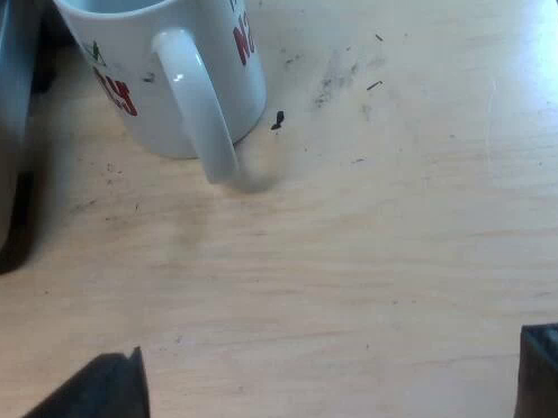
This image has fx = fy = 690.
Which would the camera see as farther away: the surface at (450,305) or the surface at (150,156)? Reply in plain English.
Of the surface at (450,305) and the surface at (150,156), the more remote from the camera is the surface at (150,156).
Distance from the surface at (289,172) to the surface at (486,155)? Reply in plain English.
Measured in 3D, the distance from the surface at (486,155) to the surface at (289,172) is 99 mm.
Depth reading at the surface at (387,245)? Reply in plain English.
Looking through the camera, the surface at (387,245) is about 318 mm away.
In this photo, does the surface at (170,171) lie less than 900 mm from the point the shot was taken from? (Y/N)
Y
If I'm looking through this camera, how far away is the surface at (289,172)? Reply in plain English.
The distance between the lens and the surface at (289,172) is 353 mm.
Can you measure the surface at (150,156) to the surface at (170,171)? Reply in plain English.
The straight-line distance between the surface at (150,156) and the surface at (170,171) is 17 mm.
Is the surface at (414,412) nearer to the point the photo was taken from than the surface at (486,155)? (Y/N)
Y
